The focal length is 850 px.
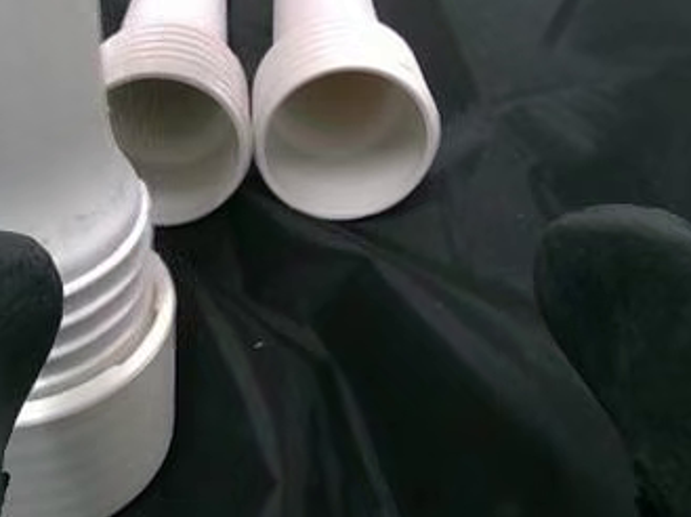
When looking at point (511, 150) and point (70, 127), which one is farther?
point (511, 150)

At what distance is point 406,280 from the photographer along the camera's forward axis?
19.5cm

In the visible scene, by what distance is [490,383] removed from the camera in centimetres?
17.2

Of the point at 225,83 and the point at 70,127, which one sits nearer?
the point at 70,127

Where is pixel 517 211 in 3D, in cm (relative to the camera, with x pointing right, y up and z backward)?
(4.2, 1.2, -22.0)

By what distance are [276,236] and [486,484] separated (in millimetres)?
78

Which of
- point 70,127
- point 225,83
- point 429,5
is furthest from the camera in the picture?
point 429,5

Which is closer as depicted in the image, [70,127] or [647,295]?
[647,295]

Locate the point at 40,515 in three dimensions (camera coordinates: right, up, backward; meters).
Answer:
(-0.050, -0.043, -0.140)

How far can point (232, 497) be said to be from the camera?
0.15 meters

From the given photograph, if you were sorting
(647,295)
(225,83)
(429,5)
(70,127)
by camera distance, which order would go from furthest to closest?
(429,5), (225,83), (70,127), (647,295)

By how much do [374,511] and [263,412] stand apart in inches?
1.09

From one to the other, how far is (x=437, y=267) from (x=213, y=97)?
6.5cm

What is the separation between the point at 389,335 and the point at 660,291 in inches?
4.04

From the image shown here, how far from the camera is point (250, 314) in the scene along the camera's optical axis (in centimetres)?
18.7

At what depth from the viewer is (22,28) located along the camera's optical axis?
0.10m

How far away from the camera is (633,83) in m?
0.27

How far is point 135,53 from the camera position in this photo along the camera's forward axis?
199 mm

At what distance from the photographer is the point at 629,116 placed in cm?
25.7

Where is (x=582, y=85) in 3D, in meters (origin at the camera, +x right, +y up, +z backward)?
(0.073, 0.054, -0.272)

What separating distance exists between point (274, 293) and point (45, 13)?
0.10m

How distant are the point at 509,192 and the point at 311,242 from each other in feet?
0.18

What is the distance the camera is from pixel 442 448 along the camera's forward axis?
16.3 centimetres
